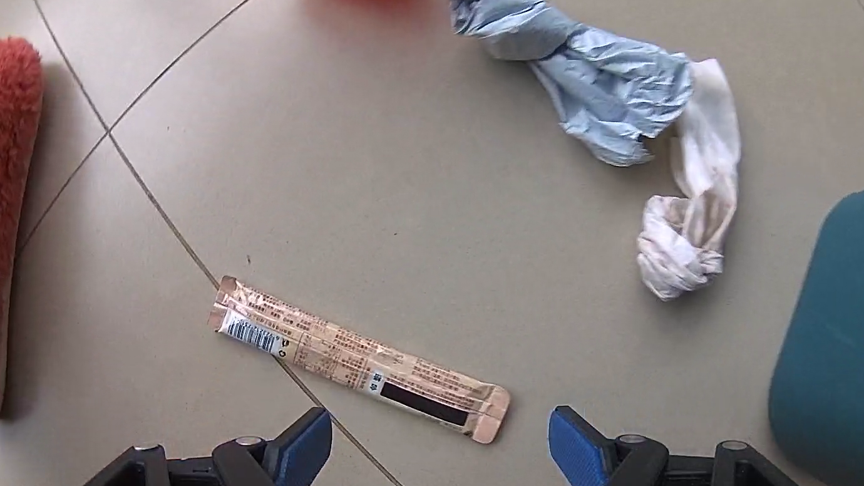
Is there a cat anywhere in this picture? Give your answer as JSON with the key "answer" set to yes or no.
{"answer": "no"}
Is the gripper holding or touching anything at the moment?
No, nothing
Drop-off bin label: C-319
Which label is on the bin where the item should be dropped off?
C-319
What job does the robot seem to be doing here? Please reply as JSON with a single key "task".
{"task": "probably picking up litter from the floor"}
Can you tell how far the crumpled blue-and-white wad at column 608, row 94 is from the camera (centimetres)?
About 19.4 cm
